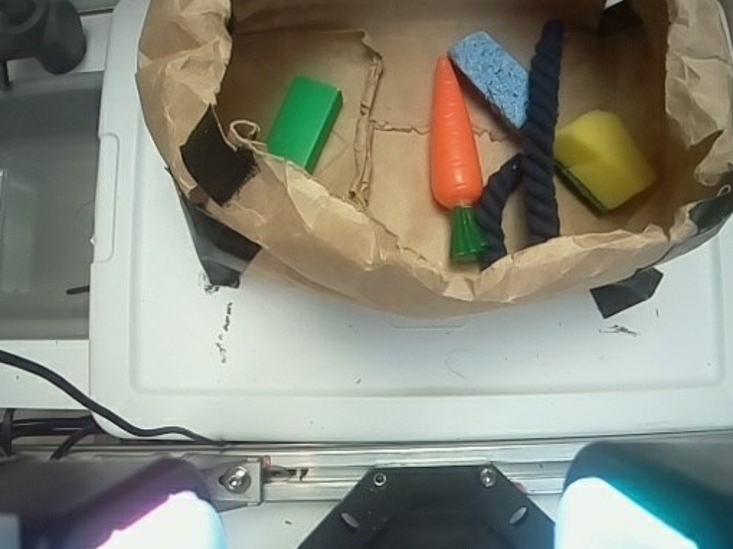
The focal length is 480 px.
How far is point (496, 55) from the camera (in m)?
0.274
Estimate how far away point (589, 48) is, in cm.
28.7
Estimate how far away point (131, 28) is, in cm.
30.7
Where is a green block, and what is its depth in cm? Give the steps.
Position in the image: (306, 120)
Opposite edges: (278, 109), (329, 133)
Apparent size = √((329 − 278)² + (133 − 109)²) = 56 px
Actual size ≈ 3.3 cm
Depth = focal length × actual size / apparent size = 480 × 3.3 / 56 = 28.3 cm
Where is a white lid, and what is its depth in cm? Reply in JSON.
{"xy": [438, 359], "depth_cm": 28.5}
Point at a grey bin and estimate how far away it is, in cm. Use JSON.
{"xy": [6, 213], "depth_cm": 35.1}
